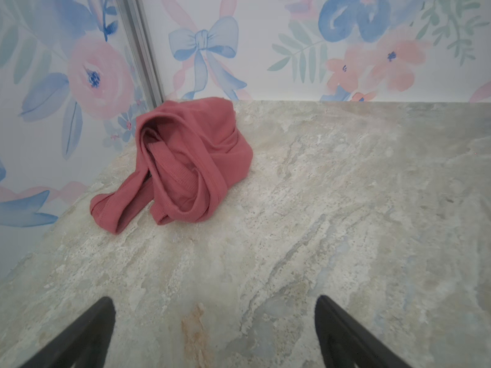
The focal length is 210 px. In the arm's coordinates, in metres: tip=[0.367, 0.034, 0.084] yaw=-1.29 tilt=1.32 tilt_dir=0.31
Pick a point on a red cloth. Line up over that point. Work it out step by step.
Red cloth: at (193, 149)
Spot straight below the gripper: (224, 351)
Offset right in the picture ≈ -0.019 m
Offset up in the picture ≈ 0.137 m
Picture right, in the arm's axes = (cos(yaw), sin(yaw)) = (cos(-1.29), sin(-1.29)) = (0.277, -0.961)
Picture up, in the arm's axes = (-sin(yaw), cos(yaw)) = (0.961, 0.277)
Move = offset right × picture right + offset up × picture up = -0.019 × (0.277, -0.961) + 0.137 × (0.961, 0.277) = (0.126, 0.056) m
Target = tip + move = (0.367, 0.034) + (0.126, 0.056) = (0.493, 0.090) m
Length of the move = √(0.126² + 0.056²) = 0.138 m
Already lined up (within 0.02 m)? 0.138 ≥ 0.02, so no
